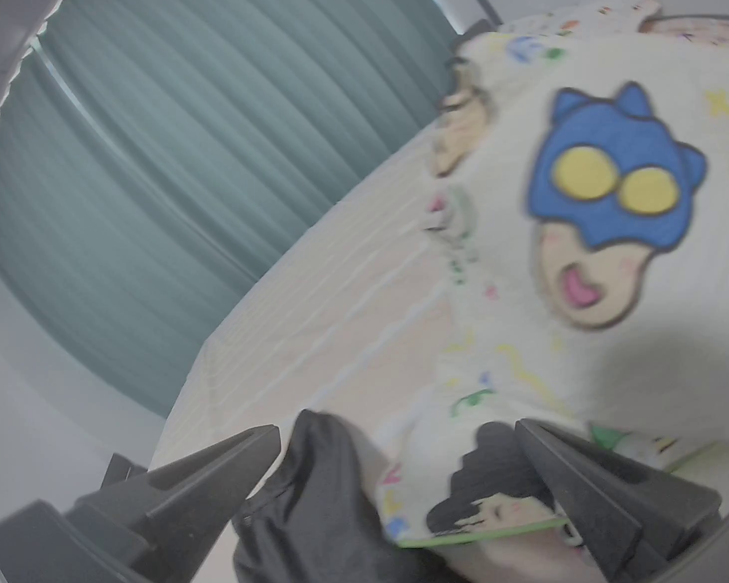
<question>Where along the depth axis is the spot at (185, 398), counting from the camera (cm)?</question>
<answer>71.3 cm.</answer>
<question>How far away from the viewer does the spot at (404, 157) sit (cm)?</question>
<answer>70.2 cm.</answer>
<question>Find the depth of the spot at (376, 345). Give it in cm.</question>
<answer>21.4 cm.</answer>
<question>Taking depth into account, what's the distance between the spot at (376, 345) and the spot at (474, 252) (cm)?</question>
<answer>14.9 cm.</answer>
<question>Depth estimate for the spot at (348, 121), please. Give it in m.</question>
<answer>1.132 m.</answer>
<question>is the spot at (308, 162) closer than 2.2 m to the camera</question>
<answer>Yes.</answer>
